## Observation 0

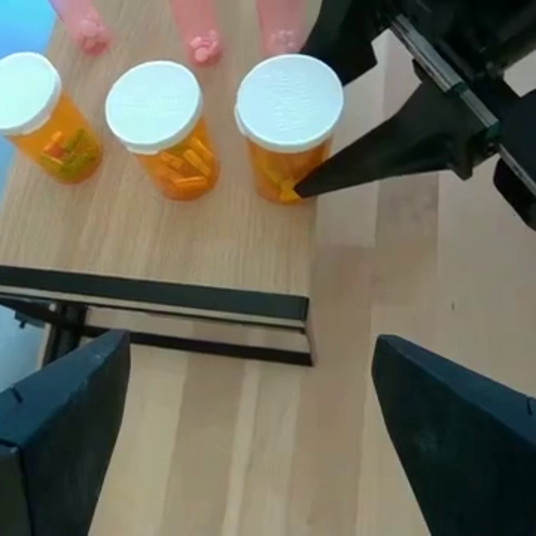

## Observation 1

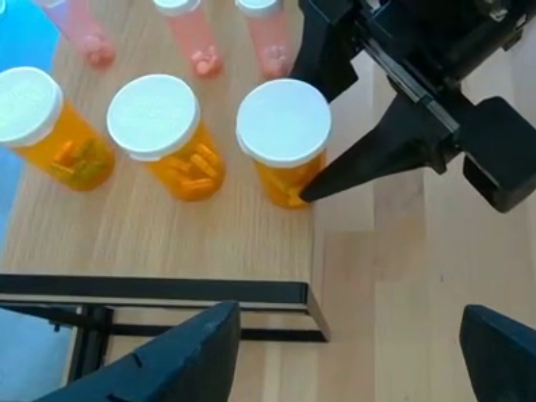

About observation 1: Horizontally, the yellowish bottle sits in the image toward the left.
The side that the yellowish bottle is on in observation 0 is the left.
